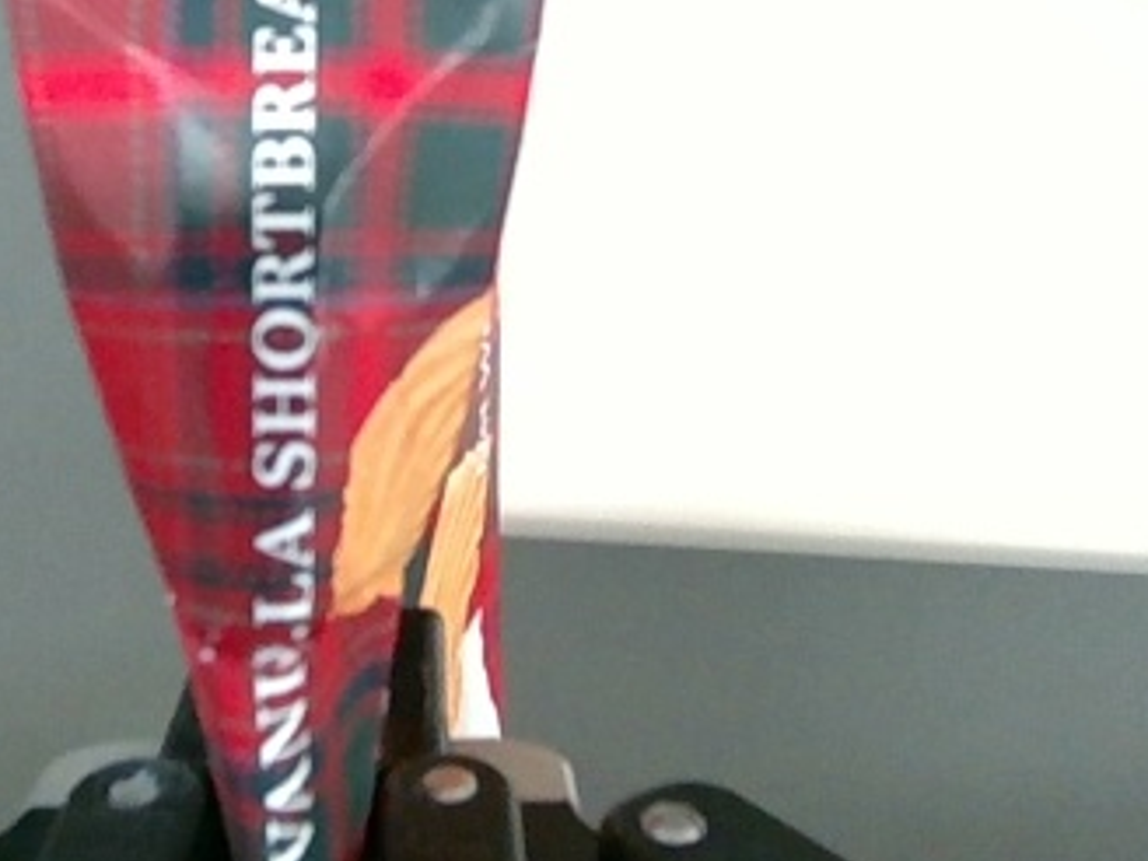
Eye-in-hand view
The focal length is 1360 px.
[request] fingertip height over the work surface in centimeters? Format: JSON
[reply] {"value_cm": 28.4}
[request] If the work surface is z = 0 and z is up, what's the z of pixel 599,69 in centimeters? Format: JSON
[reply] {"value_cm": 0.0}
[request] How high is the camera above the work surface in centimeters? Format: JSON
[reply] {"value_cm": 43.8}
